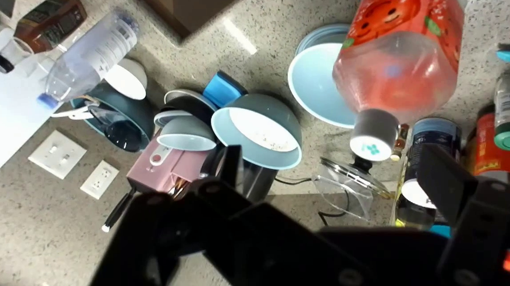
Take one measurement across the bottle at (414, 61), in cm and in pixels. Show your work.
Physical span ≈ 9.1 cm
Opposite edges: (339, 52), (458, 67)
Span in pixels = √((458 - 339)² + (67 - 52)²) = 120 px
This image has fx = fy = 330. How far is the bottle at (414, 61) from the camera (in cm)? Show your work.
Distance from the camera = focal length · physical span / span in pixels = 330 · 9.1 / 120 = 25.0 cm
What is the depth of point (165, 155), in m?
0.893
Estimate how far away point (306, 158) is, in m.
0.896
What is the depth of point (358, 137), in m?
0.230
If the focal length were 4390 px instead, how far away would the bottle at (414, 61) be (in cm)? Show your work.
Distance from the camera = focal length · physical span / span in pixels = 4390 · 9.1 / 120 = 332.9 cm
